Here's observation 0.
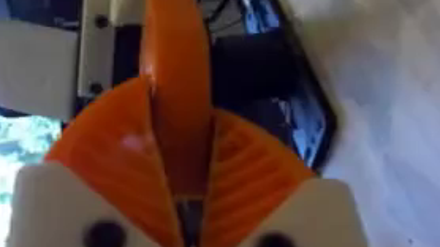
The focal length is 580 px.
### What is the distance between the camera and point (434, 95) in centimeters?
Around 33.6 cm.

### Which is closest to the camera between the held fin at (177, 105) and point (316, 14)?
The held fin at (177, 105).

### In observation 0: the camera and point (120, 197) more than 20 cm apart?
No.

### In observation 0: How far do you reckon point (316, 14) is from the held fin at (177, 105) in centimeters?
Around 32.0 cm.

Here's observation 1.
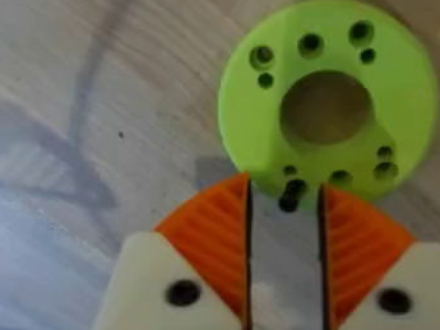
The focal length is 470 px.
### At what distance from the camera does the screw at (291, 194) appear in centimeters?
Around 20.1 cm.

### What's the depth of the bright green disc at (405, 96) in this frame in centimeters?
Around 17.4 cm.

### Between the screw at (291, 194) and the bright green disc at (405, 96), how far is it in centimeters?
Around 6.3 cm.

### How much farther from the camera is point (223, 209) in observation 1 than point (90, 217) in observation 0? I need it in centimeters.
3.3 cm.

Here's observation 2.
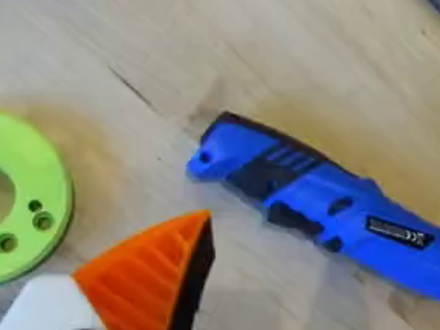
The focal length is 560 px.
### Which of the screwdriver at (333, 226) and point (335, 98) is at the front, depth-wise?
The screwdriver at (333, 226).

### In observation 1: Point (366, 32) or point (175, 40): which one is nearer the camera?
Point (366, 32).

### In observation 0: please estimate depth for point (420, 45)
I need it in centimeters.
Around 34.2 cm.

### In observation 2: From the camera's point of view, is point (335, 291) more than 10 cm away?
Yes.

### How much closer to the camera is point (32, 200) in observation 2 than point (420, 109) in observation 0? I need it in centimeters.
4.8 cm.

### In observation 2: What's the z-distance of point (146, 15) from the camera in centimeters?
Around 36.1 cm.

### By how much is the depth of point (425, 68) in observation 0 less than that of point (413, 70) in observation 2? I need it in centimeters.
7.2 cm.

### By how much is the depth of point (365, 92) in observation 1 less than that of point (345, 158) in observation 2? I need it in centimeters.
18.7 cm.

